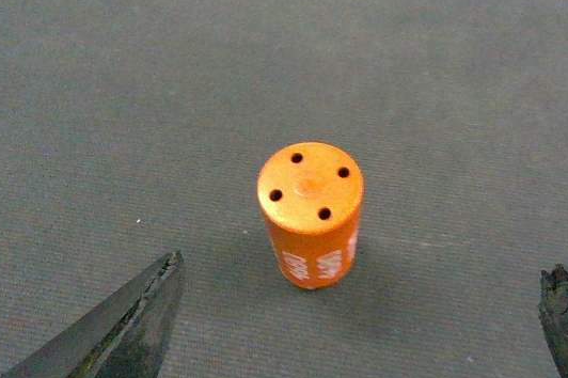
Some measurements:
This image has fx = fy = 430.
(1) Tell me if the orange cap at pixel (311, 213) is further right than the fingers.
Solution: no
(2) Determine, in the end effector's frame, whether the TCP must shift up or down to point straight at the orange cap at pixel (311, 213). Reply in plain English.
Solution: To aim directly at the orange cap at pixel (311, 213), the end effector must shift, in its own frame, down.
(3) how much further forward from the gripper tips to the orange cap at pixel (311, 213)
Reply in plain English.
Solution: Along the gripper's pointing direction, the orange cap at pixel (311, 213) lies ahead of the fingertips by 2.4in.
